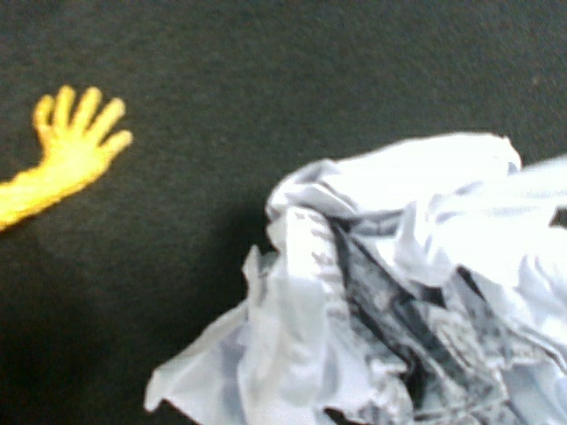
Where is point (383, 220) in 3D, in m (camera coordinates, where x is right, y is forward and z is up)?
(0.018, 0.101, -0.001)

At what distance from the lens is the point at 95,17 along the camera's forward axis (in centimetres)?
13.4

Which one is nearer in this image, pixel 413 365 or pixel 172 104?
pixel 413 365

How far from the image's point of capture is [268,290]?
9.7 cm

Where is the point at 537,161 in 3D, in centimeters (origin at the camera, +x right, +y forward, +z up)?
(6.2, 13.2, 1.3)

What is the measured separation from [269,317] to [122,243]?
2.19 inches

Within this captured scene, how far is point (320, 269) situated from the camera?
9.3 centimetres

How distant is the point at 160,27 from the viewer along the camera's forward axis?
13.3 cm

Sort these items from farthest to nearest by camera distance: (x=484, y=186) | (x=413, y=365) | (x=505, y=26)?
(x=505, y=26) → (x=413, y=365) → (x=484, y=186)

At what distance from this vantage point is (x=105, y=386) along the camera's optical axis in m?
0.13

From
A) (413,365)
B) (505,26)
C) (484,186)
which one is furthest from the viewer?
(505,26)

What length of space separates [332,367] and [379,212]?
29 mm

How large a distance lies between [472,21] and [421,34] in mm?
13

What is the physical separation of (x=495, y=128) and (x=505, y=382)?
0.211 ft

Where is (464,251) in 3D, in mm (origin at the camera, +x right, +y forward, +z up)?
(27, 80, -6)

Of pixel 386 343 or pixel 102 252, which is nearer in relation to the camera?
pixel 386 343

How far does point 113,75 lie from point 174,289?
5.5 centimetres

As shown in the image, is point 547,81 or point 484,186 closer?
point 484,186

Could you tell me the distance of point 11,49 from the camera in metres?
0.13

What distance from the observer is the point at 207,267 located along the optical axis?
0.438ft

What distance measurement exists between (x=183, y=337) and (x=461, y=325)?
0.07 meters

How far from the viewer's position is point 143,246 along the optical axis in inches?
5.25

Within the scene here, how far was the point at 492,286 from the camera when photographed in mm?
88
